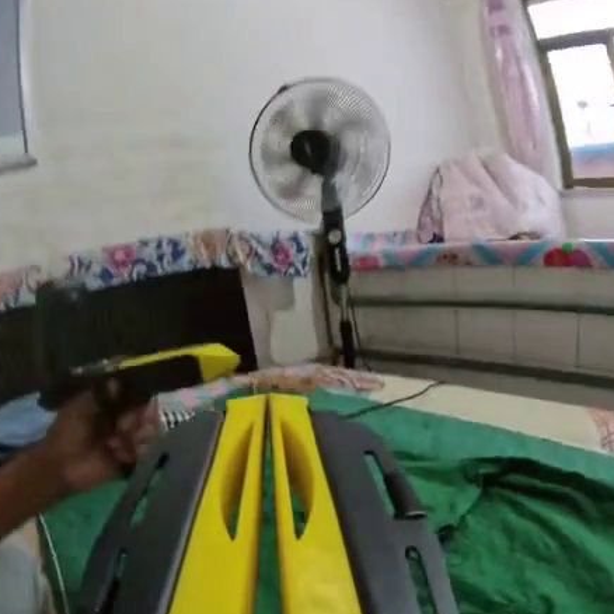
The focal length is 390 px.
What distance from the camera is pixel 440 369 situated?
1.611 metres

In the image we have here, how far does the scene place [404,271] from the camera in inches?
66.50

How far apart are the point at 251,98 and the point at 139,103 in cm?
55.5

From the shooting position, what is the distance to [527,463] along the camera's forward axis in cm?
56.3

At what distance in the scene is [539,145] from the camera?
265.5 cm

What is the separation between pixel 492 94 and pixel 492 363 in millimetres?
2504

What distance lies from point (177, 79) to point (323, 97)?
74.8 centimetres

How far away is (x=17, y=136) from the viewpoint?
119.9 centimetres

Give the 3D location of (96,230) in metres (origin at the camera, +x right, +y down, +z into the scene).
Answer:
(-0.779, -0.320, 1.372)

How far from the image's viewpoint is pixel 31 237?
1.222 metres

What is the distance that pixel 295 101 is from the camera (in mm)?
1337

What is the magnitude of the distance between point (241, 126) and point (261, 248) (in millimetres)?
626

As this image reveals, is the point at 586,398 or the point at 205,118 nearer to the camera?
the point at 586,398

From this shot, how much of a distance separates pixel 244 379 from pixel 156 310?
0.418 metres

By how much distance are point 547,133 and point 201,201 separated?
2610 millimetres

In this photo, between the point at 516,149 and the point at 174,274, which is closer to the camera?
the point at 174,274

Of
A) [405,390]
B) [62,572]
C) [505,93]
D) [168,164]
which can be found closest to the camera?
[62,572]

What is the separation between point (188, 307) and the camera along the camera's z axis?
1.461m

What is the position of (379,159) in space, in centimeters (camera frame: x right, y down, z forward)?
(25.4, -52.9, 137.5)

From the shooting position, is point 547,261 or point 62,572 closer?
point 62,572

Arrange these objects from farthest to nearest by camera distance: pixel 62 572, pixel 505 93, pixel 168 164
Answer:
pixel 505 93 → pixel 168 164 → pixel 62 572

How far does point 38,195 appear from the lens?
4.099 ft

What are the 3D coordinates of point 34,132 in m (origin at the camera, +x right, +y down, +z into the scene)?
(-0.991, -0.723, 1.242)
